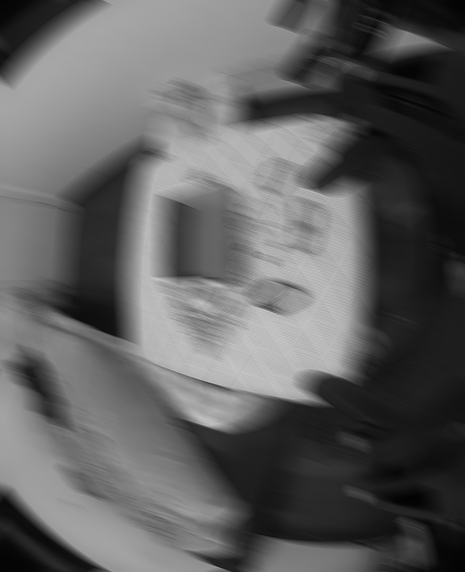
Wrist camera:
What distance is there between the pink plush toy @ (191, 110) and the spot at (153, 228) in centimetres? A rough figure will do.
Approximately 63 cm.
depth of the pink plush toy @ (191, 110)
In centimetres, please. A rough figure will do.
Approximately 70 cm.
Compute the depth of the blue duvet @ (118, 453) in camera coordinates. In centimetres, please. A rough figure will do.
Approximately 35 cm.
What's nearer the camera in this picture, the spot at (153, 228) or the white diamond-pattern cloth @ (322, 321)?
The white diamond-pattern cloth @ (322, 321).
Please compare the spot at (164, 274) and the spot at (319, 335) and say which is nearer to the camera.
The spot at (319, 335).
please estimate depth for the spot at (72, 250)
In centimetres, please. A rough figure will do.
Approximately 164 cm.
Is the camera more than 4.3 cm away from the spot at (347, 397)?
Yes.
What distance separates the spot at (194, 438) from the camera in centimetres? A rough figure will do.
Approximately 39 cm.
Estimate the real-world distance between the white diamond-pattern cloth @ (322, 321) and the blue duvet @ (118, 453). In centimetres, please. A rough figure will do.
Approximately 56 cm.
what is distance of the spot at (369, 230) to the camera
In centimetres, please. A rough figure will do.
Approximately 69 cm.
